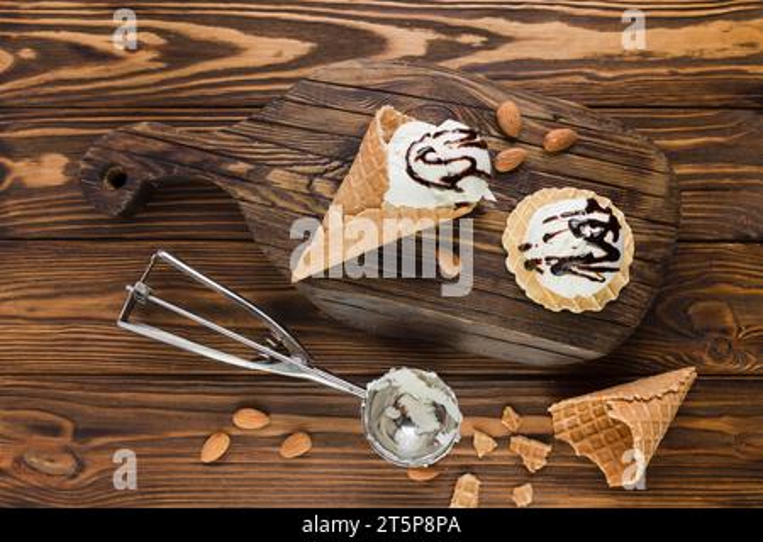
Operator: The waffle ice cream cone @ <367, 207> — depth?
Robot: About 786 millimetres.
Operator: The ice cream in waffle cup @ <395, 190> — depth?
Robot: About 781 millimetres.
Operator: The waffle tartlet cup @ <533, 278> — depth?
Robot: About 792 millimetres.
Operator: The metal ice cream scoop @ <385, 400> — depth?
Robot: About 829 millimetres.
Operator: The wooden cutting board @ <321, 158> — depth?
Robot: About 809 millimetres.
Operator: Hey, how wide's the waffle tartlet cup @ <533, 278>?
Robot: About 76 millimetres.
